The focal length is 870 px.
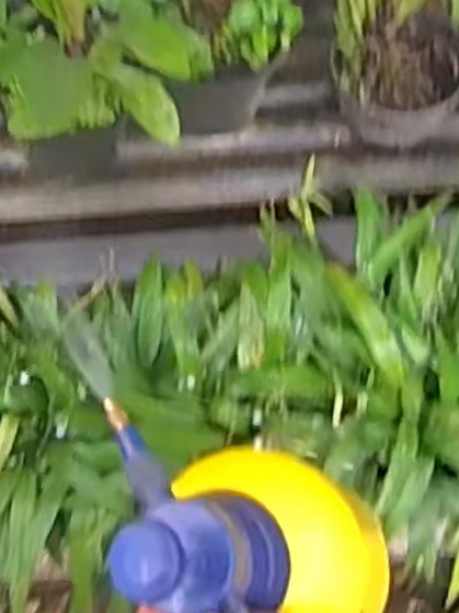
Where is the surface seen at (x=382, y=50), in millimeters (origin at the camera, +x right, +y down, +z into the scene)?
(176, -294, 995)

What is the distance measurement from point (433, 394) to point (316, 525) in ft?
1.722

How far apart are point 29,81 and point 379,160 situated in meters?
0.480

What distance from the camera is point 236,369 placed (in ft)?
3.256

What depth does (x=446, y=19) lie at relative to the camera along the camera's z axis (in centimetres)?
108.5

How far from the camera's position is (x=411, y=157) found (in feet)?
3.637

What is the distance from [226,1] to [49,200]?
331 millimetres

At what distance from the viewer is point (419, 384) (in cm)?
98.5

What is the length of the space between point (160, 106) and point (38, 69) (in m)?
0.156

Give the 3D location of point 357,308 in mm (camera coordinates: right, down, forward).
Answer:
(136, 0, 967)

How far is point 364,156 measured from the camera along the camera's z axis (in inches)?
43.76

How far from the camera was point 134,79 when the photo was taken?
0.925 metres

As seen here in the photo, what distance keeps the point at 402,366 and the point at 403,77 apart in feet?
1.161

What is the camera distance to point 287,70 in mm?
1244

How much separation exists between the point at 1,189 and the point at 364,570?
0.685 metres

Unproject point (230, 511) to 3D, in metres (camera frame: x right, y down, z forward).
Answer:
(-0.001, 0.109, 0.488)

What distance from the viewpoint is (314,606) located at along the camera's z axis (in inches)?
20.82

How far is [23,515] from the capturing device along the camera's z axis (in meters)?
0.929
